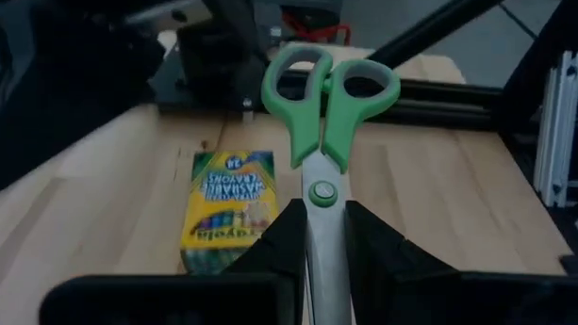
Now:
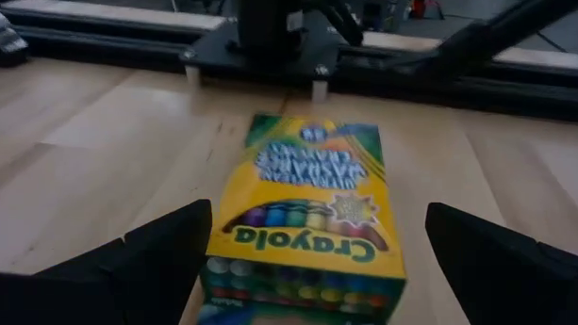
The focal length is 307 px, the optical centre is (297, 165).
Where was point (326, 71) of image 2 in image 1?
[250, 103]
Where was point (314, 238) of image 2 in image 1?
[237, 231]
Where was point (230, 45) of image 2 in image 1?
[179, 83]
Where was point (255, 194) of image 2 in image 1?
[204, 210]
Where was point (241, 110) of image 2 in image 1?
[194, 135]
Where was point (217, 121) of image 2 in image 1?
[176, 147]
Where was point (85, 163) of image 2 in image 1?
[92, 191]
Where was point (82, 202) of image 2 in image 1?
[100, 218]
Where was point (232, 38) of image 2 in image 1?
[180, 77]
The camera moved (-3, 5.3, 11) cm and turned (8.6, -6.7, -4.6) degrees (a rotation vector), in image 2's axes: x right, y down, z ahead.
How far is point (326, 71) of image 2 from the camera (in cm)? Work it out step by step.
Match in image 1: (250, 103)
Lens distortion: small
Corrected for the turn = (250, 103) rotated by (-8.6, 6.7, 4.6) degrees = (290, 148)
Parallax in y = 148 − 71 = 77 px
Pixels from centre = 148 − 165 = -17 px
Depth = (focal length × move down − pixels from centre × move ahead) / parallax = (307 × 5.3 − (-17) × 11) / 77 = (1627.1 − (-187)) / 77 = 1814.1 / 77 = 23.6 cm
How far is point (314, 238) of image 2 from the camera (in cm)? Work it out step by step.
Match in image 1: (237, 231)
Lens distortion: small
Corrected for the turn = (237, 231) rotated by (-8.6, 6.7, 4.6) degrees = (265, 276)
Parallax in x = 265 − 314 = -49 px
Pixels from centre = 265 − 297 = -32 px
Depth = (focal length × move right − pixels from centre × move ahead) / parallax = (307 × (-3) − (-32) × 11) / (-49) = (-921 − (-352)) / (-49) = -569 / (-49) = 11.6 cm
